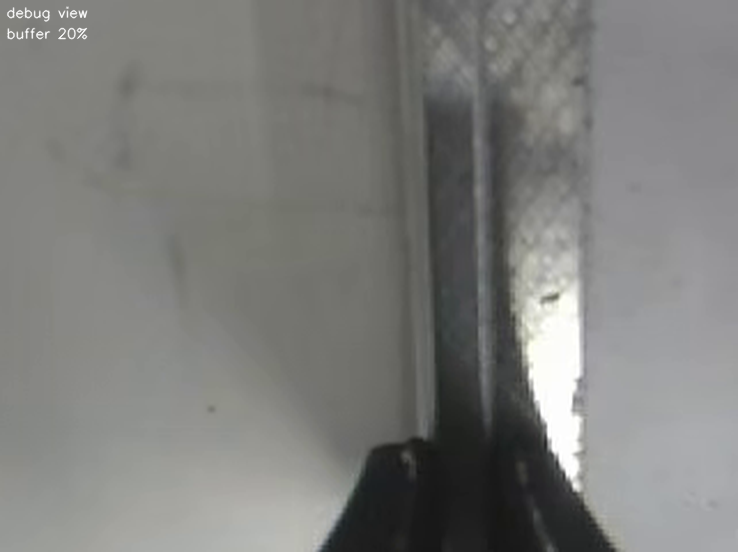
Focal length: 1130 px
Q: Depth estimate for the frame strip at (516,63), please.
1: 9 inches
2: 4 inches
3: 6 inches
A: 2: 4 inches
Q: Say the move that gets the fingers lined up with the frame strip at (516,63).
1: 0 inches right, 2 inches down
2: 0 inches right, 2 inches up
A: 2: 0 inches right, 2 inches up
